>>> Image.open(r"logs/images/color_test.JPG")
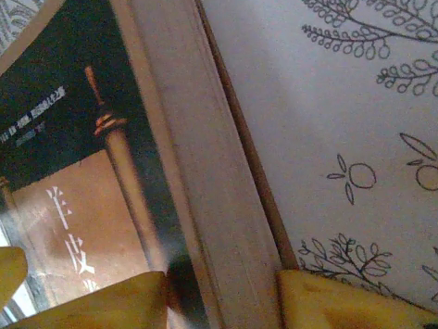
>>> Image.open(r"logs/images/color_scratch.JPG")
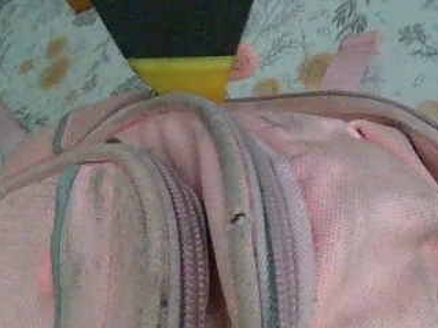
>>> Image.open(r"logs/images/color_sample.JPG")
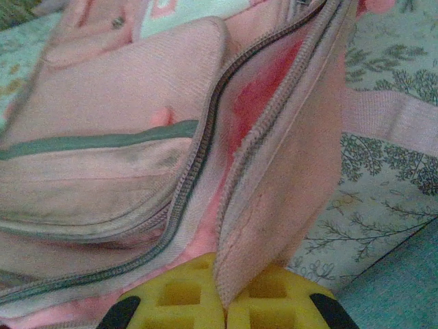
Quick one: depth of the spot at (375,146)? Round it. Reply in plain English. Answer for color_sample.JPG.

Roughly 21 cm.

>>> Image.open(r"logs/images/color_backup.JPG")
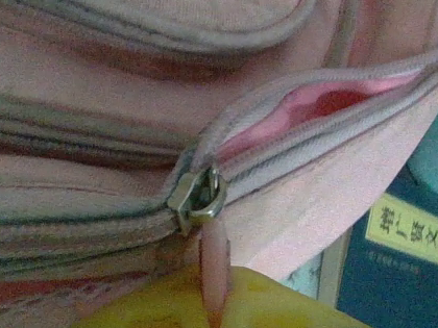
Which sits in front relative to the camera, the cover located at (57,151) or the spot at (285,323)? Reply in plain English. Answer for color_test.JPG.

Going with the spot at (285,323).

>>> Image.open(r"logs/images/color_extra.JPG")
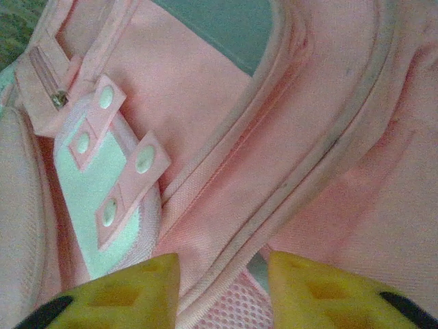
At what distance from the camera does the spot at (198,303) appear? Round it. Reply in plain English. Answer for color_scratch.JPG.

Its depth is about 11 cm.

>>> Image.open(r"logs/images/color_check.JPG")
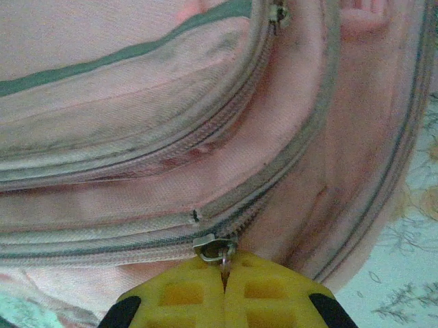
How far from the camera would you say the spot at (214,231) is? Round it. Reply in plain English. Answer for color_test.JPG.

8 cm from the camera.

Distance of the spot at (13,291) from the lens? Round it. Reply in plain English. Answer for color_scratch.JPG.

That's 15 cm.

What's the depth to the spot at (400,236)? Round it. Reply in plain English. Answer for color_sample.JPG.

Looks like 18 cm.

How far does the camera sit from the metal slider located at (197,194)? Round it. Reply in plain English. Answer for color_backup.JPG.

9 cm, roughly.

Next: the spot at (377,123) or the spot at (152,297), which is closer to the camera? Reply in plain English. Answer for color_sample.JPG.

The spot at (152,297) is nearer.

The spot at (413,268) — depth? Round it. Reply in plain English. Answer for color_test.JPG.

Roughly 8 cm.

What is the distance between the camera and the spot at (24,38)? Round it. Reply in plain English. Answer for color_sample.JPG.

That's 44 cm.

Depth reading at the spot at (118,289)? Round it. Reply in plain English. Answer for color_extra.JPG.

Roughly 7 cm.

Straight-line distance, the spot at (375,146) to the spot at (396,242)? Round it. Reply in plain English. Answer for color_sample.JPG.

7 cm or so.

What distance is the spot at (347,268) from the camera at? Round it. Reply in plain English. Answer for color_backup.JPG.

Maybe 23 cm.

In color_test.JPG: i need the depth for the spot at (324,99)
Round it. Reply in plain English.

Roughly 8 cm.

